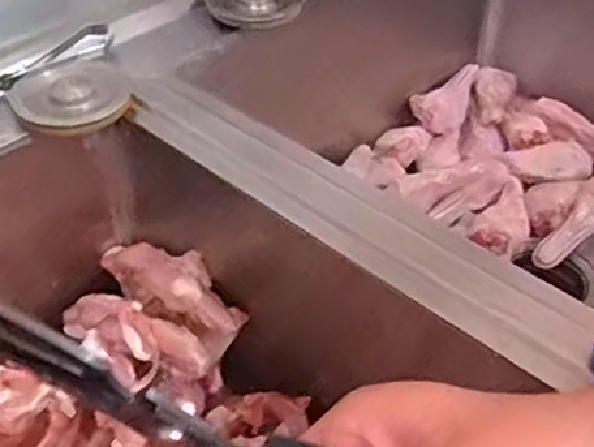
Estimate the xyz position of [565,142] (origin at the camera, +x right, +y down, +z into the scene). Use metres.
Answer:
(0.316, -0.095, 0.910)

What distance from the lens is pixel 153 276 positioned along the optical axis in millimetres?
586

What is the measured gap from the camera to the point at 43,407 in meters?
0.598

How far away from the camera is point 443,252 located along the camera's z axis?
1.520 feet

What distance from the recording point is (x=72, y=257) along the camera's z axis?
677 millimetres

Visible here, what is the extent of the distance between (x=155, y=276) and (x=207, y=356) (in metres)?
0.080

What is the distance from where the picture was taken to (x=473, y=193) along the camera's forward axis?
84.9 centimetres

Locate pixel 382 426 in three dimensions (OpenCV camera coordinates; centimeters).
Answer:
(3.2, 7.5, 29.3)

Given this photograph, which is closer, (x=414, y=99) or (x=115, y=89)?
(x=115, y=89)

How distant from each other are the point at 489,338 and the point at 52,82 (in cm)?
35.0

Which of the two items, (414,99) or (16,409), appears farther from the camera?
(414,99)

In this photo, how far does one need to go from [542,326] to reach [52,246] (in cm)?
43.3

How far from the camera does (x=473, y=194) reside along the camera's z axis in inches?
33.43

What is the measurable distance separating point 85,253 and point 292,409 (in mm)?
234

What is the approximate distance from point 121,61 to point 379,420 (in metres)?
0.433

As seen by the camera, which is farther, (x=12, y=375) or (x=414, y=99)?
(x=414, y=99)

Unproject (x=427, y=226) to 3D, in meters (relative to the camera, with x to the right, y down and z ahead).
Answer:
(0.080, 0.001, 0.478)

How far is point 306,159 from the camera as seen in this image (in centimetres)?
52.9

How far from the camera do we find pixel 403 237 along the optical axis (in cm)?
47.0

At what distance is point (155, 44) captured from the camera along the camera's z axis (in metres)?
0.644

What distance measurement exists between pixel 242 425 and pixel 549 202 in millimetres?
447
